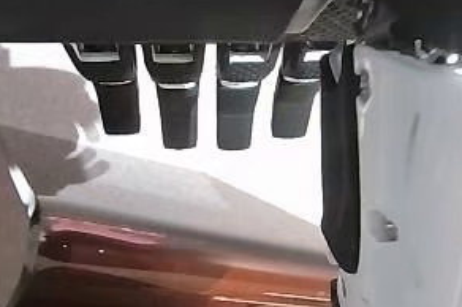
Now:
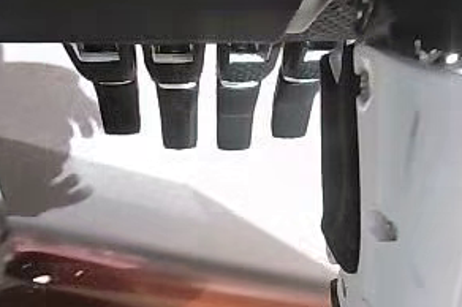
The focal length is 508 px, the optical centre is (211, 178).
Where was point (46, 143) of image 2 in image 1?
[63, 133]
